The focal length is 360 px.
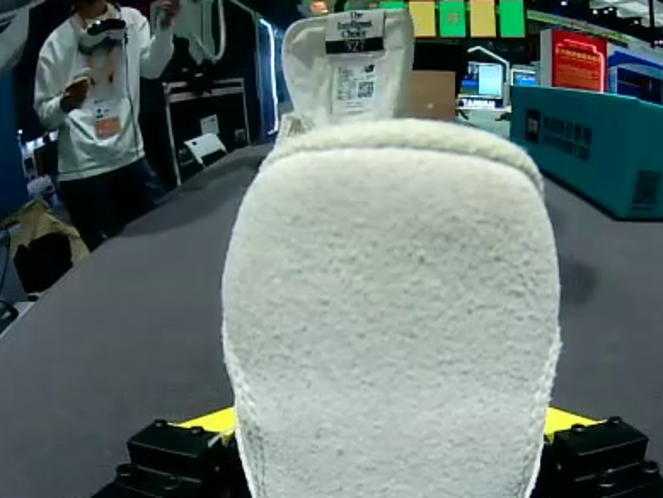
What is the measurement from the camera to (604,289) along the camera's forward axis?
202 millimetres

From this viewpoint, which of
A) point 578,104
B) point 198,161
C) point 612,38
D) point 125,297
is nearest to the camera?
point 125,297

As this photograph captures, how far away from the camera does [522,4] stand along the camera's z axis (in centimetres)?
508.2

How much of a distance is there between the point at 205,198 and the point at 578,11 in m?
8.256

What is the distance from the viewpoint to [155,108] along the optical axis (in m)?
1.739

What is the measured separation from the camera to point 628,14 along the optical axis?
4486mm

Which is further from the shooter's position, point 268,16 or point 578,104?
point 268,16

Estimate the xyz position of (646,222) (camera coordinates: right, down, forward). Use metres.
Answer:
(0.356, -0.039, 0.298)

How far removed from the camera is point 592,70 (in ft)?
16.335

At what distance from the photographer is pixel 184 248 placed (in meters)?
0.342

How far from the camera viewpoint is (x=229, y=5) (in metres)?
4.371

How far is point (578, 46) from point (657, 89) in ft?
6.337

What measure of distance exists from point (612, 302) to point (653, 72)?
8.280 metres

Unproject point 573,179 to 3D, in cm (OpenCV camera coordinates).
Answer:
(31.9, -10.0, 40.1)

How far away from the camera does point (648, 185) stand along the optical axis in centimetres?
28.5

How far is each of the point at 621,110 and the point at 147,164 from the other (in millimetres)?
1484

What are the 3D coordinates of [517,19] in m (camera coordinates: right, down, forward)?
(3.312, -4.526, 5.255)

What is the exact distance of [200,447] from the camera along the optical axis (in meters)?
0.068

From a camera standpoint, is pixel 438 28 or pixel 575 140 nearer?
pixel 575 140

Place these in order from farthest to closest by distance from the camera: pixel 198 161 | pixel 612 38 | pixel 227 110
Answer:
1. pixel 612 38
2. pixel 227 110
3. pixel 198 161

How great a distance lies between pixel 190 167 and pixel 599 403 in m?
2.175

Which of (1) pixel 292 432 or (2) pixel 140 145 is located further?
(2) pixel 140 145
